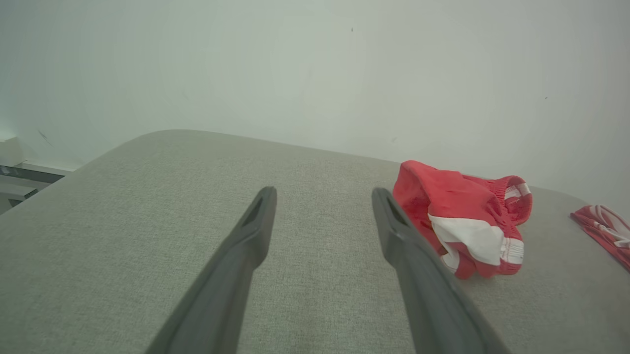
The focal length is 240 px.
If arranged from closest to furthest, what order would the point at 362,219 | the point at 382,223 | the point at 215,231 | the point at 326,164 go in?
the point at 382,223 < the point at 215,231 < the point at 362,219 < the point at 326,164

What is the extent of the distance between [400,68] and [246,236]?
627 mm

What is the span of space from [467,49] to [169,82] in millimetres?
749

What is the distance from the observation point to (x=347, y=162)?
44.0 cm

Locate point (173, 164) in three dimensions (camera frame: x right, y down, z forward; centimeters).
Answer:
(-20.5, -0.8, 35.3)

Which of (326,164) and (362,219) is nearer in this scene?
(362,219)

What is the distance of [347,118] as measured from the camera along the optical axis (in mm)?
647

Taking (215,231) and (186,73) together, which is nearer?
(215,231)

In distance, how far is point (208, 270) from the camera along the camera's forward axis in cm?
6.6

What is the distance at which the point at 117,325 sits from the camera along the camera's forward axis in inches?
6.67

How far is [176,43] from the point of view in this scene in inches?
22.22

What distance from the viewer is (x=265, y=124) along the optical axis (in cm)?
65.4

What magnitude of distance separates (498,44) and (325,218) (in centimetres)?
63.3

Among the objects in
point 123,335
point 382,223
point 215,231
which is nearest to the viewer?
point 382,223

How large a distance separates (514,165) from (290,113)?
0.69 m

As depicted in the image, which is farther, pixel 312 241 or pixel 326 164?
pixel 326 164

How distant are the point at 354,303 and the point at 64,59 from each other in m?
0.87

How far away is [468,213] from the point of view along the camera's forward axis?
0.21m

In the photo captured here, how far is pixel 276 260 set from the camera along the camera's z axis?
0.23m

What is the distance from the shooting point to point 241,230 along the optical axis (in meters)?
0.08

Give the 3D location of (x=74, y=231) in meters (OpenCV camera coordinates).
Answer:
(-0.237, 0.061, 0.228)

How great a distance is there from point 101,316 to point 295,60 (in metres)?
0.57

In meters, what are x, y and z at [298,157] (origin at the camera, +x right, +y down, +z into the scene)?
(-0.024, -0.023, 0.426)
